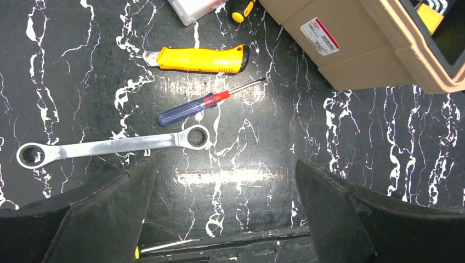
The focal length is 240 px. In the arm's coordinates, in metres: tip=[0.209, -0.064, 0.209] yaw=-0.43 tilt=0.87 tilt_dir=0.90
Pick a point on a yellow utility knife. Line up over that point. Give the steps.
Yellow utility knife: at (188, 59)
Spot straight below the gripper: (188, 141)
Gap right in the picture ≈ -0.002 m
Gap up in the picture ≈ 0.109 m
Picture right, in the arm's axes = (cos(yaw), sin(yaw)) = (cos(-0.43), sin(-0.43)) = (0.909, -0.417)
Picture up, in the arm's axes = (-sin(yaw), cos(yaw)) = (0.417, 0.909)
Move = gap right × picture right + gap up × picture up = -0.002 × (0.909, -0.417) + 0.109 × (0.417, 0.909) = (0.044, 0.100) m
New position = tip + move = (0.209, -0.064) + (0.044, 0.100) = (0.253, 0.036) m
Length of the move = √(0.044² + 0.100²) = 0.109 m
Lined up to begin with (within 0.02 m)? 0.109 ≥ 0.02, so no
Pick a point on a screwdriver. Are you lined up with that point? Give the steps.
Screwdriver: at (191, 108)
Spot straight below the gripper: (188, 141)
Gap right in the picture ≈ 0.002 m
Gap up in the picture ≈ 0.045 m
Picture right, in the arm's axes = (cos(yaw), sin(yaw)) = (cos(-0.43), sin(-0.43)) = (0.909, -0.417)
Picture up, in the arm's axes = (-sin(yaw), cos(yaw)) = (0.417, 0.909)
Move = gap right × picture right + gap up × picture up = 0.002 × (0.909, -0.417) + 0.045 × (0.417, 0.909) = (0.021, 0.040) m
New position = tip + move = (0.209, -0.064) + (0.021, 0.040) = (0.230, -0.024) m
Length of the move = √(0.021² + 0.040²) = 0.045 m
Lined up (within 0.02 m)? 0.045 ≥ 0.02, so no
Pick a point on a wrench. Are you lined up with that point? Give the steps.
Wrench: at (36, 154)
Spot straight below the gripper: (188, 141)
Gap right in the picture ≈ -0.185 m
Gap up in the picture ≈ -0.014 m
Picture right, in the arm's axes = (cos(yaw), sin(yaw)) = (cos(-0.43), sin(-0.43)) = (0.909, -0.417)
Picture up, in the arm's axes = (-sin(yaw), cos(yaw)) = (0.417, 0.909)
Move = gap right × picture right + gap up × picture up = -0.185 × (0.909, -0.417) + (-0.014) × (0.417, 0.909) = (-0.174, 0.064) m
New position = tip + move = (0.209, -0.064) + (-0.174, 0.064) = (0.035, 0.000) m
Length of the move = √((-0.174)² + 0.064²) = 0.185 m
Lined up (within 0.02 m)? 0.185 ≥ 0.02, so no
